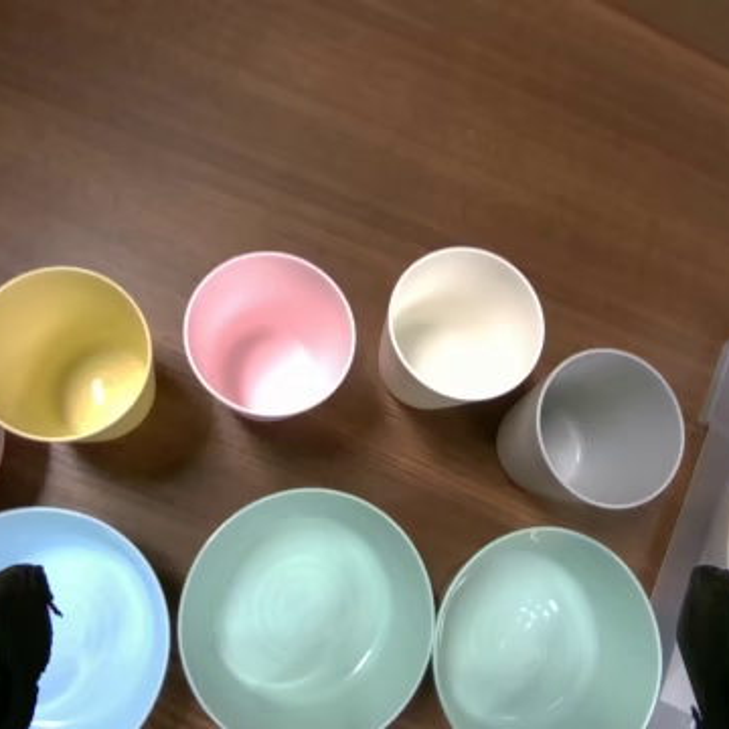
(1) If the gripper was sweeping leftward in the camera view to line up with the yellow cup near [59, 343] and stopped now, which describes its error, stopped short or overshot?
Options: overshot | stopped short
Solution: stopped short
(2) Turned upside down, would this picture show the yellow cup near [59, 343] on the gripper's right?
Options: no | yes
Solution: yes
